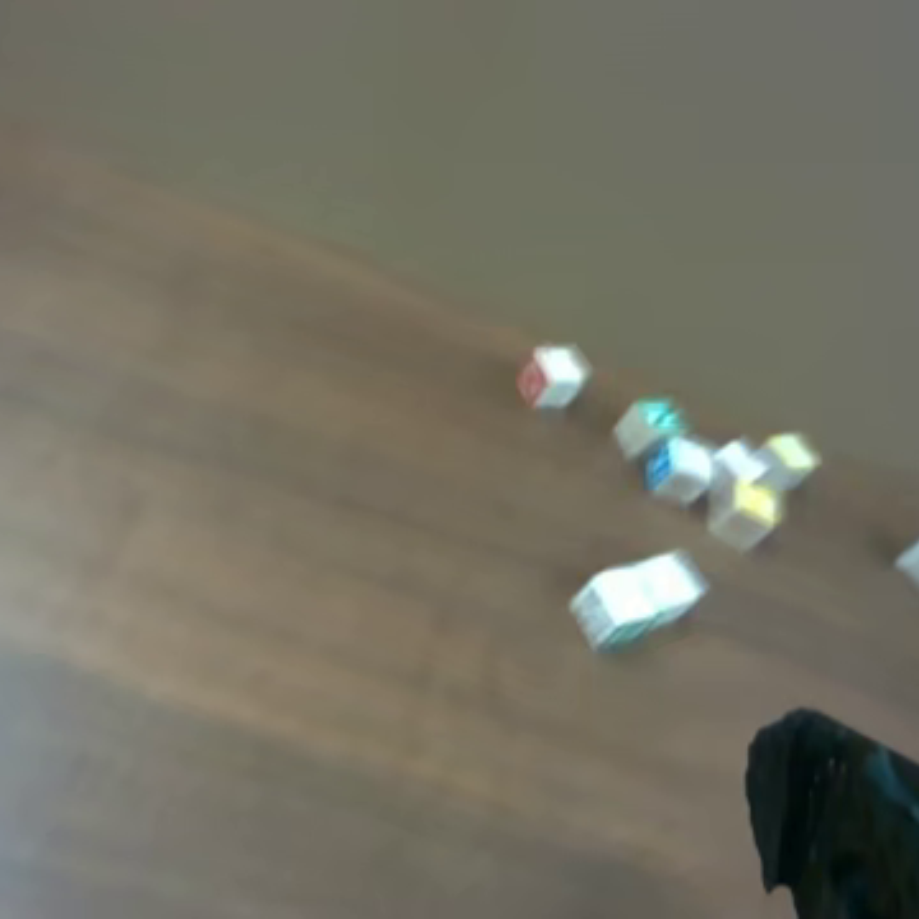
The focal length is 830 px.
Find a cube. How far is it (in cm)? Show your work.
Location: (636, 598)
Edge pixels: (624, 567), (655, 628)
Apparent size = √((655 - 624)² + (628 - 567)²) = 68 px
True size ≈ 3.6 cm
Depth = focal length · true size / apparent size = 830 · 3.6 / 68 = 43.9 cm
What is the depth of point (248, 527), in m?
0.426
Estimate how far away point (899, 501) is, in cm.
62.6
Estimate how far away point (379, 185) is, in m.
0.600
